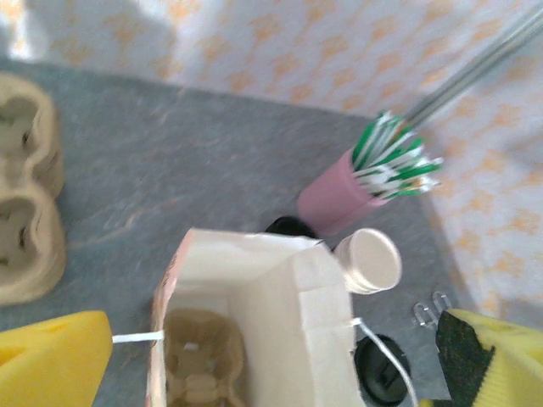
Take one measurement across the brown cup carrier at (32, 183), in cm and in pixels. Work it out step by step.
Physical size ≈ 22.6 cm
Opposite edges: (32, 84), (32, 298)
Size in pixels = 298 - 84 = 214 px
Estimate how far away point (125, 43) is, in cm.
53.4
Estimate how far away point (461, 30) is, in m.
0.644
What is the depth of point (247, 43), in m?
0.581
